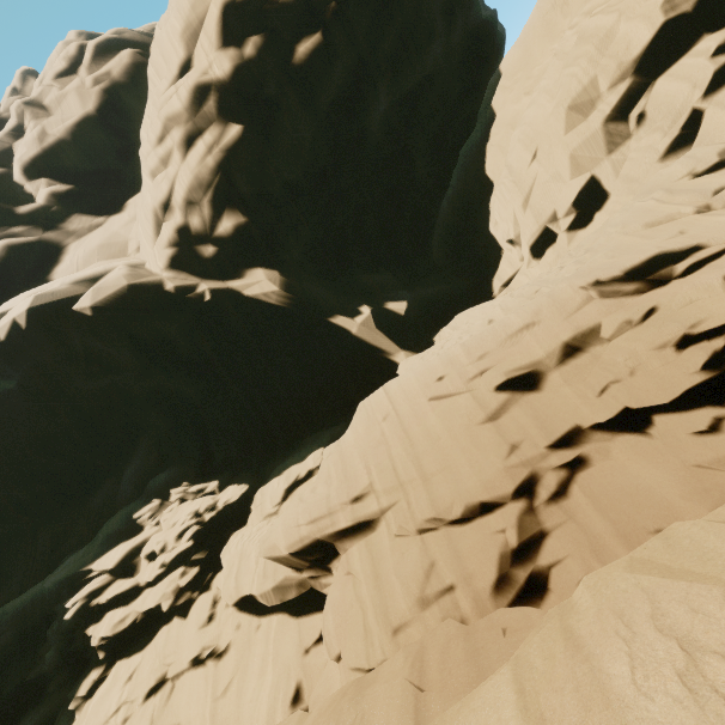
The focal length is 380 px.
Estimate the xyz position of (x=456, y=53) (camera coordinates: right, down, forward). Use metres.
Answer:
(6.48, -21.36, 26.32)

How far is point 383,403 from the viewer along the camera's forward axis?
1270 centimetres

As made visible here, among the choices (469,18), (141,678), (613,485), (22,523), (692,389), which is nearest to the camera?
(692,389)

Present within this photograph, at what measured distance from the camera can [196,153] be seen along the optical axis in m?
21.8

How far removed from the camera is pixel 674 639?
1.93m

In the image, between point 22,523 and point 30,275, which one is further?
point 30,275

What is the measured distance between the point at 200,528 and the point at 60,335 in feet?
42.7

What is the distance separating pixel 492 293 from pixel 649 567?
17848mm

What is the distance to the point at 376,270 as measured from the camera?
2306 centimetres

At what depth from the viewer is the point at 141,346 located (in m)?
20.6

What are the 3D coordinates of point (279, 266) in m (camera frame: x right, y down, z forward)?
(-4.69, -5.43, 21.51)

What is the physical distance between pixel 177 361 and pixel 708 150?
2290cm

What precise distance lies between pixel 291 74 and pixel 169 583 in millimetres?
26369

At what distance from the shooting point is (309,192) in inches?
933

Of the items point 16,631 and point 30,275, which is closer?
point 16,631

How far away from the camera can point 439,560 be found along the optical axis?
892cm

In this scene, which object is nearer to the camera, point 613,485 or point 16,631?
point 613,485

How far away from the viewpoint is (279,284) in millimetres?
19976

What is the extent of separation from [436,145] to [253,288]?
1639 cm

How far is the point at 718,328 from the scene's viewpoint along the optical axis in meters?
7.57

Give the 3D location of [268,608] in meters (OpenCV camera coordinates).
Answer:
(-3.09, 8.10, 12.65)

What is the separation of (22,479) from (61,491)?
1.94 m

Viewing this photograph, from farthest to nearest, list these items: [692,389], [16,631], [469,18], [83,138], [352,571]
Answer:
[83,138] → [469,18] → [16,631] → [352,571] → [692,389]
